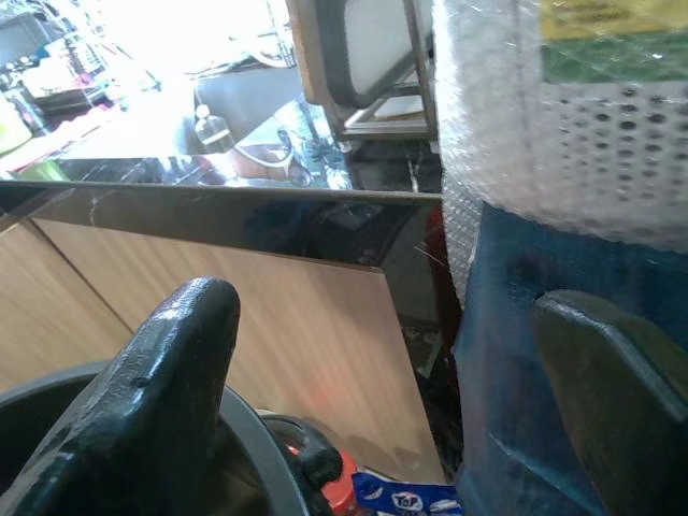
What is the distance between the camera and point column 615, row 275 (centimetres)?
It's roughly 19.1 centimetres from the lens.
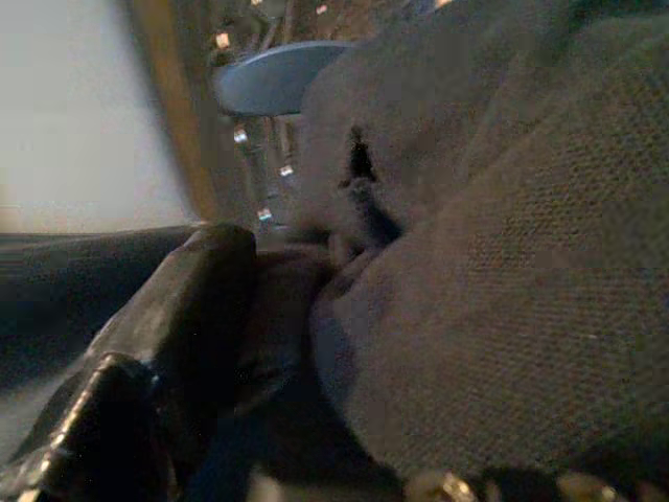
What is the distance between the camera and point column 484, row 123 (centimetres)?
It's roughly 7.2 centimetres from the lens.
